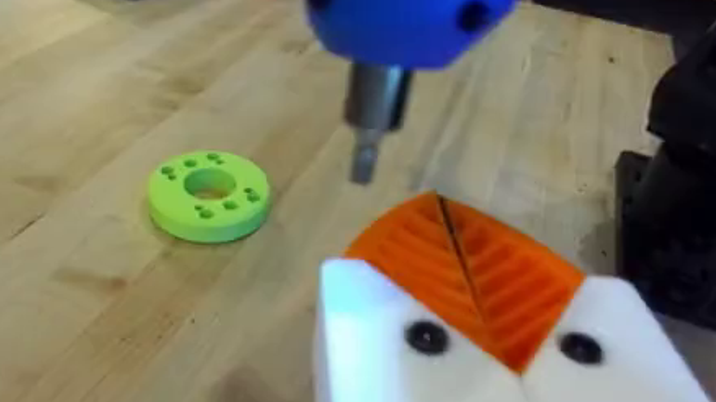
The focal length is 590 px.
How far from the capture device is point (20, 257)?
1.194 feet

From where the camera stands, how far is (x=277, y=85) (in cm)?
60.0

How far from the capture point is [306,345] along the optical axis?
35.2 cm

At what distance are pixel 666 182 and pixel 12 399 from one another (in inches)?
17.20

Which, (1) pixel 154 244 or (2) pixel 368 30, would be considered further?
(1) pixel 154 244

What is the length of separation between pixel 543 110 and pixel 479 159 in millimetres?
142

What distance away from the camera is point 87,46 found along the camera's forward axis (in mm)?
604

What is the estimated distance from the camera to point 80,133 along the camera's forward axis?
0.481 metres

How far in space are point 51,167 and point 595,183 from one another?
0.459 metres

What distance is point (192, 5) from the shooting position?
2.387ft

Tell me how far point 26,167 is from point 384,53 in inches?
16.61

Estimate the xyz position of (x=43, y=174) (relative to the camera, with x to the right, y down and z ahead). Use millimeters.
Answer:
(-239, -20, 431)

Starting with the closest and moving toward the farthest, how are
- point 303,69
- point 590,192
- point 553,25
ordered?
point 590,192, point 303,69, point 553,25

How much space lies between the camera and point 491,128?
600mm

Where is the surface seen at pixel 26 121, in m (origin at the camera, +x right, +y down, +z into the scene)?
(-0.282, -0.068, 0.481)

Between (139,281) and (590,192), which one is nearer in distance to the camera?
(139,281)

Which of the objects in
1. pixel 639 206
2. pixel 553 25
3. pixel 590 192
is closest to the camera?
pixel 639 206

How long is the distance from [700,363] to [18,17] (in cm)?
70.7

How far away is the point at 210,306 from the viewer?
36.2 cm

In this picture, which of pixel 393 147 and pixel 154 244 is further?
pixel 393 147

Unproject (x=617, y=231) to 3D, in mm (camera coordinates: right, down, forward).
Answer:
(199, 23, 487)

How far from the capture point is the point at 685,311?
16.50 inches

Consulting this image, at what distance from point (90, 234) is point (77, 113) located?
0.163m
